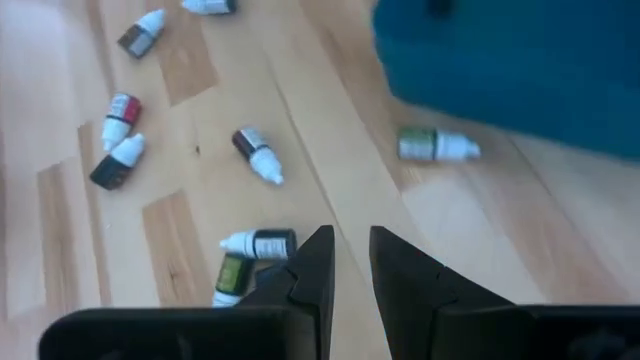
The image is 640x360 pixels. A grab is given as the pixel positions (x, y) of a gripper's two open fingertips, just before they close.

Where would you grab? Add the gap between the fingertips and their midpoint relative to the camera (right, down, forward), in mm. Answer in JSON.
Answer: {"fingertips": [[100, 201], [153, 126]], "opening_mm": 70, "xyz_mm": [-151, -15, 254]}

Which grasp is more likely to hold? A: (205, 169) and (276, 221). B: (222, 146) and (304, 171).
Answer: B

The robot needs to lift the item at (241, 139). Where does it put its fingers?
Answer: [[242, 179], [285, 141]]

